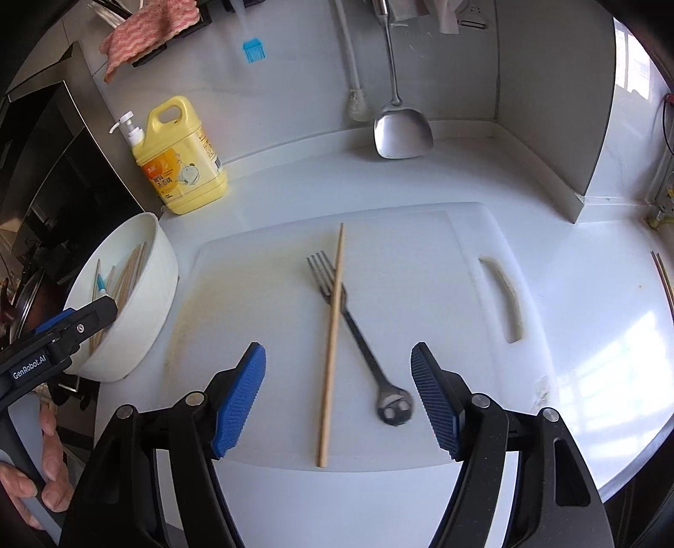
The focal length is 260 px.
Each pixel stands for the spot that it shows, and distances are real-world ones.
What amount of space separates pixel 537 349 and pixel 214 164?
52.1cm

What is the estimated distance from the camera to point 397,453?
6.28 inches

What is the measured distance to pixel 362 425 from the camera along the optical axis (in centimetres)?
17.6

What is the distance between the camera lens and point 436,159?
0.367 metres

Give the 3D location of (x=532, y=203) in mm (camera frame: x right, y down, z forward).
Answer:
(275, -120, 279)

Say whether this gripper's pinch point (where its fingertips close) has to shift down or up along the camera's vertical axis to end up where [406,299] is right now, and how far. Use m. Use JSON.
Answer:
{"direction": "up", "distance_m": 0.026}

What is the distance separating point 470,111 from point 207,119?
49.7 centimetres

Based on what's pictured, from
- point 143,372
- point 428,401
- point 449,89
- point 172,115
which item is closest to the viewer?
point 428,401

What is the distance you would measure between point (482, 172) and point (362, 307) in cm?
30.1

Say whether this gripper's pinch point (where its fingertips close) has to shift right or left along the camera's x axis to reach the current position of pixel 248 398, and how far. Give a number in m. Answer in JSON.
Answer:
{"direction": "left", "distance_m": 0.036}

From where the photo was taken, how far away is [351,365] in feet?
0.668

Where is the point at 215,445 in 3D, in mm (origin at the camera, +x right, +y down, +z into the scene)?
(-36, 46, 60)

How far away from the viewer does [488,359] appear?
183 millimetres

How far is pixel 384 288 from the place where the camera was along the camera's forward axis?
0.239m

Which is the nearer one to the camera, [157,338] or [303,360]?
[303,360]

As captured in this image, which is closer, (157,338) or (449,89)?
(157,338)

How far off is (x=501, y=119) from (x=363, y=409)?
54.3 centimetres

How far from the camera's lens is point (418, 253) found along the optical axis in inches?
10.00

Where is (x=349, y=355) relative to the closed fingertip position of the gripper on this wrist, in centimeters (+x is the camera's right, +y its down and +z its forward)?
(0.8, 1.9, 8.0)

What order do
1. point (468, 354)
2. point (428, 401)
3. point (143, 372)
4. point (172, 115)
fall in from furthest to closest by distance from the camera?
point (172, 115), point (143, 372), point (468, 354), point (428, 401)

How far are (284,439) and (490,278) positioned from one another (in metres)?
0.238

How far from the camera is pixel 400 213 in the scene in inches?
11.47

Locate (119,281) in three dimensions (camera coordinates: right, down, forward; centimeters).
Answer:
(-38.1, -1.1, 33.0)

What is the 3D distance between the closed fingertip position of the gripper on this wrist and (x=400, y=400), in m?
0.084

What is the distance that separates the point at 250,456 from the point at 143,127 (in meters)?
0.560

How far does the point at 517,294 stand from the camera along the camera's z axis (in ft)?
0.684

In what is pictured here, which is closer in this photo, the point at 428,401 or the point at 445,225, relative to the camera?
the point at 428,401
